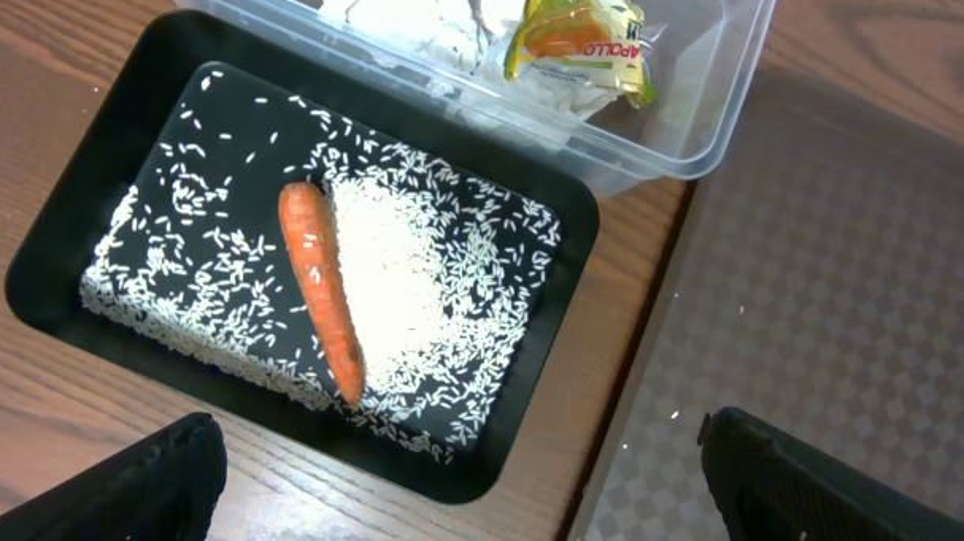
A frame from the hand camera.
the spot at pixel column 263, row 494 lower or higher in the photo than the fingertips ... lower
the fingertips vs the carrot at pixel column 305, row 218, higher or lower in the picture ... lower
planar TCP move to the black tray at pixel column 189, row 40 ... left 6.2 inches; up 2.1 inches
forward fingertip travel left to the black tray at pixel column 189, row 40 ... 9.9 inches
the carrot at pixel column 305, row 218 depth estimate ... 11.2 inches
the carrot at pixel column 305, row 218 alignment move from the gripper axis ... left 3.3 inches; down 1.3 inches
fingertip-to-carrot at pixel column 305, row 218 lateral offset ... left 3.3 inches
